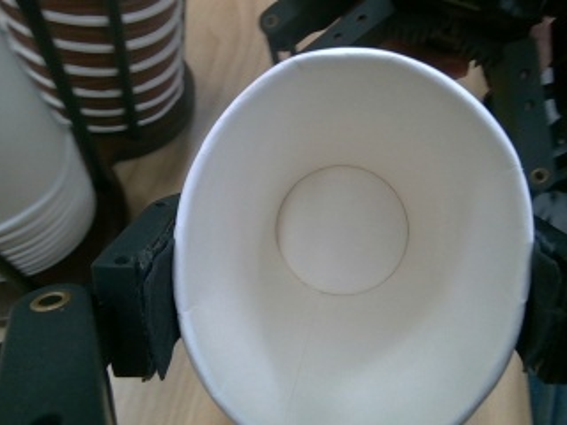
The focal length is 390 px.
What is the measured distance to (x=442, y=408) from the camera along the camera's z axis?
73 mm

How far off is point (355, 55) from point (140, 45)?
0.152m

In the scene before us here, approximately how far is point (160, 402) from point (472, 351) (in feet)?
0.498

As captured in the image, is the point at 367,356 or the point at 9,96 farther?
the point at 9,96

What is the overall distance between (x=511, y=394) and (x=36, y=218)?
0.833 ft

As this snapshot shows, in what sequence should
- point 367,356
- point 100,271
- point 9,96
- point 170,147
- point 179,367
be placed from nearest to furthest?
point 100,271 < point 367,356 < point 9,96 < point 179,367 < point 170,147

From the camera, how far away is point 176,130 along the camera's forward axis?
9.71 inches

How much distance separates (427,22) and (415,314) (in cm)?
10.1

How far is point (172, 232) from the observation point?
0.262 feet

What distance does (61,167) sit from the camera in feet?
0.526

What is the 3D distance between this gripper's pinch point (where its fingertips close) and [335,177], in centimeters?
1.3

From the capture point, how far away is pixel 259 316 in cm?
9.2

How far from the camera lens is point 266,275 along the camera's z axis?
103mm

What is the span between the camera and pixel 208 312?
0.080 meters

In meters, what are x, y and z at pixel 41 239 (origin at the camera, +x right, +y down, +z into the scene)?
(-0.104, 0.012, 0.167)

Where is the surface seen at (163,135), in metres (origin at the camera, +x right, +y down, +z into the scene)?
(-0.074, -0.048, 0.239)

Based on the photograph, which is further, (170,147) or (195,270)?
(170,147)

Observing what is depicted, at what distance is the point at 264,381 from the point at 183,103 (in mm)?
209

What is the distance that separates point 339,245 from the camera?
118 millimetres

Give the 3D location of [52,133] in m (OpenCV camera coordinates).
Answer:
(-0.092, -0.031, 0.154)

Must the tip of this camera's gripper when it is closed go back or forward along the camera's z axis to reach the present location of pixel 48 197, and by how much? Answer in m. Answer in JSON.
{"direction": "forward", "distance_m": 0.045}

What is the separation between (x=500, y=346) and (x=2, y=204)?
0.162 metres

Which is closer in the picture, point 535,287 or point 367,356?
point 535,287

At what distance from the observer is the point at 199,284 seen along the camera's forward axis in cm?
8.0

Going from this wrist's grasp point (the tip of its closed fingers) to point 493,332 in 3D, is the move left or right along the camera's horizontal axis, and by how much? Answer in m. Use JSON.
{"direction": "right", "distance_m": 0.028}

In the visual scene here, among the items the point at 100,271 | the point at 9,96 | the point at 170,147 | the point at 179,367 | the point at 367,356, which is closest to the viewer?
the point at 100,271

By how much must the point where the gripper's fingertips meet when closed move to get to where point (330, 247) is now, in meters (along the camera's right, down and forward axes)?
(0.003, 0.009, 0.007)
